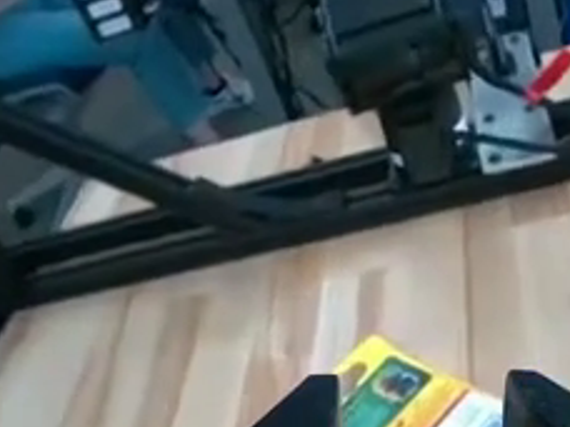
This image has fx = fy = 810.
<question>Tell me how far into the scene the spot at pixel (131, 21) sits, measured from the camera. A rough figure will do. Say it as you would aloud.</question>
<answer>one thousand seven hundred eighty-five millimetres</answer>
<question>distance the spot at pixel (216, 313) and the spot at pixel (131, 21)
A rough figure will do. Say it as you would aloud.</question>
<answer>one thousand three hundred twenty-nine millimetres</answer>
<question>What distance is the spot at pixel (216, 313) from the camera at? A rough figure will do. Say it as you would aloud.</question>
<answer>five hundred seventy-two millimetres</answer>
